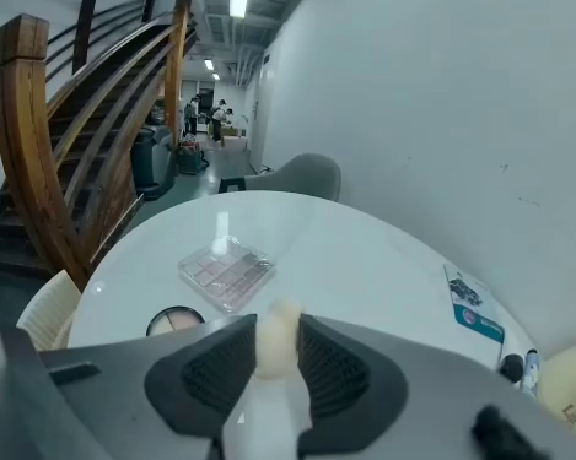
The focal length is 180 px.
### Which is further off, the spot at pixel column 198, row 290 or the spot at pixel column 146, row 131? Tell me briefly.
It would be the spot at pixel column 146, row 131.

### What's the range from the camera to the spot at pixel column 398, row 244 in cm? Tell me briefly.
Looks like 33.8 cm.

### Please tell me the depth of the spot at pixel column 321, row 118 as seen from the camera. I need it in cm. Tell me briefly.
91.1 cm or so.

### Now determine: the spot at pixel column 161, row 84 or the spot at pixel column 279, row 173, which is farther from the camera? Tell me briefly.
The spot at pixel column 161, row 84, it's more distant.

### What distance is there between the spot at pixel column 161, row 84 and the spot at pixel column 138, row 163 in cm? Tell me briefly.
107.0 cm or so.

